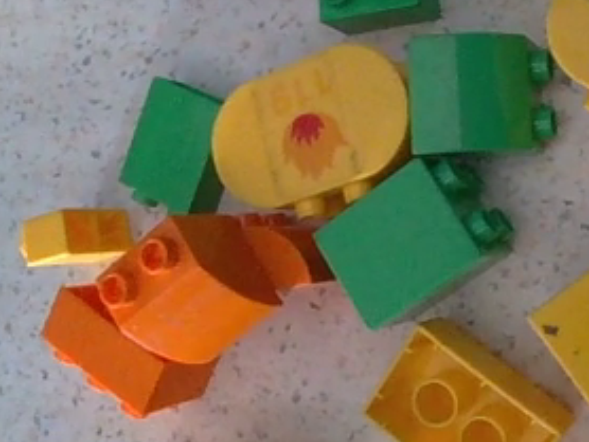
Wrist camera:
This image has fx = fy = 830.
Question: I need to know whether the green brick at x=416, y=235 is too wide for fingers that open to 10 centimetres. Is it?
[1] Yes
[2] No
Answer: [2]

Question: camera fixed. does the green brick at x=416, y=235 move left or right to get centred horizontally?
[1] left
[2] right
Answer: [1]

